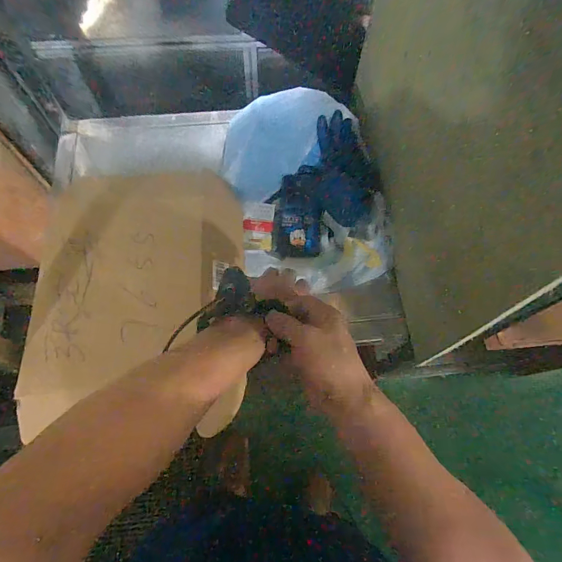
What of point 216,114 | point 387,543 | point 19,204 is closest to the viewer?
point 387,543

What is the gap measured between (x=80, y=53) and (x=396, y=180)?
0.690 metres

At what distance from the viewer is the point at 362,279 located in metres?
0.664

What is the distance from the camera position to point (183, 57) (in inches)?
32.06

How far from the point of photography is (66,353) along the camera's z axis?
1.767ft

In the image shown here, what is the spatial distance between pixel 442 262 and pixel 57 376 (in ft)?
1.997

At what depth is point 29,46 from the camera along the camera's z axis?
713 millimetres

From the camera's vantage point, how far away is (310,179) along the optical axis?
71.1 centimetres

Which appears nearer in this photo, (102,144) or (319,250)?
(319,250)

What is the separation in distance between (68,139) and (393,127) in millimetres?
665

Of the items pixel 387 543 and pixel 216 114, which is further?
pixel 216 114

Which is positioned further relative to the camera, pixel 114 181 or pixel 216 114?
pixel 216 114

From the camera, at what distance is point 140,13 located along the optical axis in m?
0.739

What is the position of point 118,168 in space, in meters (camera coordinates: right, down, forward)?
(-0.360, -0.249, 0.820)

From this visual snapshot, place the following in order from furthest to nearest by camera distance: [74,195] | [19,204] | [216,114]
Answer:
1. [19,204]
2. [216,114]
3. [74,195]

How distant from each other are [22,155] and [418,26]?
33.98 inches

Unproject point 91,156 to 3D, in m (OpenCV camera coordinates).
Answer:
(-0.411, -0.270, 0.804)

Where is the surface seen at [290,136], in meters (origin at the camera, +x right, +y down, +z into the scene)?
(0.017, -0.273, 0.697)

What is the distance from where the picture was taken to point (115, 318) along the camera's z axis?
0.556 m

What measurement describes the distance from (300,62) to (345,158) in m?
0.269

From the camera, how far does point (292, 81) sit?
0.832 metres

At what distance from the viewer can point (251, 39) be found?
0.787 m

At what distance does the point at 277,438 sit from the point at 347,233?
0.422 metres
